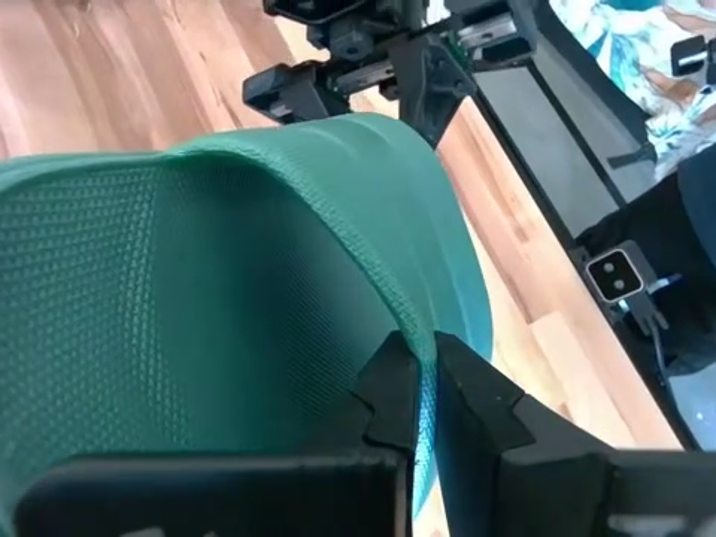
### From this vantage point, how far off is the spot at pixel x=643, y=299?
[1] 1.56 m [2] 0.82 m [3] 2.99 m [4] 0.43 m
[4] 0.43 m

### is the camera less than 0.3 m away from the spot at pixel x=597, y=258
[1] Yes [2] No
[2] No

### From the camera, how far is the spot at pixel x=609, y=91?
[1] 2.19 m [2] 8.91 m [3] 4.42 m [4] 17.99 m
[1] 2.19 m

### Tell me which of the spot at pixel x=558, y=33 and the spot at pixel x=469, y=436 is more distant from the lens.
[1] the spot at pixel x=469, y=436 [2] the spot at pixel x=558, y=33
[2] the spot at pixel x=558, y=33

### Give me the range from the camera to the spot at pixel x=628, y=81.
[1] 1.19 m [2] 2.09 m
[2] 2.09 m

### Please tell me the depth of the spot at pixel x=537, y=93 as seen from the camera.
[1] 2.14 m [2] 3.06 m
[1] 2.14 m

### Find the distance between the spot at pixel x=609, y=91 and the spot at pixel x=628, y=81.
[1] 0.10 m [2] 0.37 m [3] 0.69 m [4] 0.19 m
[1] 0.10 m

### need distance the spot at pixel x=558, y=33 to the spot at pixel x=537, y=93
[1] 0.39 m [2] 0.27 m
[1] 0.39 m

